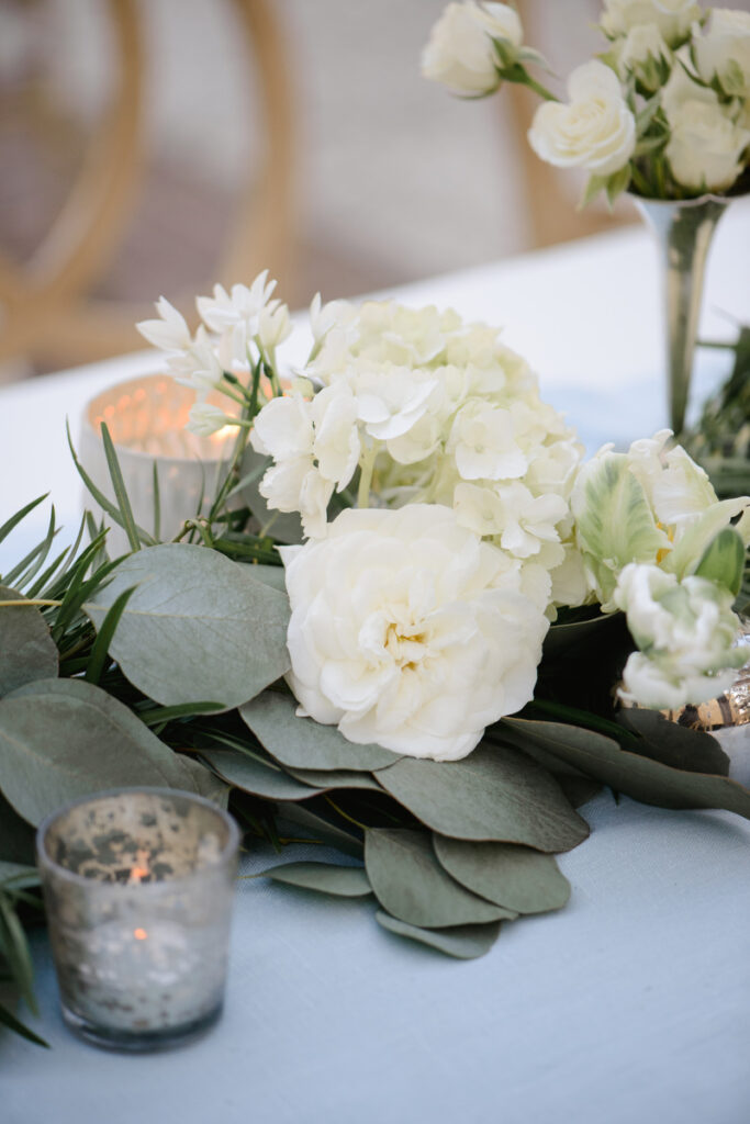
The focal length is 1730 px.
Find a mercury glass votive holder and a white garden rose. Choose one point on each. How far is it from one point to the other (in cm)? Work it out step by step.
Mercury glass votive holder: pixel (138, 914), depth ≈ 44.6 cm
White garden rose: pixel (410, 632), depth ≈ 52.4 cm
Difference across the image ≈ 10.0 cm
Depth difference = 52.4 − 44.6 = 7.8 cm
Total distance = √(difference across the image² + depth difference²) = √(10.0² + 7.8²) = 12.7 cm
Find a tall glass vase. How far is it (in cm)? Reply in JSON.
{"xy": [683, 281], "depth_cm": 85.1}
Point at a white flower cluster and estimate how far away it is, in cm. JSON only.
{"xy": [426, 434], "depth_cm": 56.9}
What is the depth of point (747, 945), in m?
0.511
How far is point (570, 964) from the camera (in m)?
0.500
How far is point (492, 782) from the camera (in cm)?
52.8
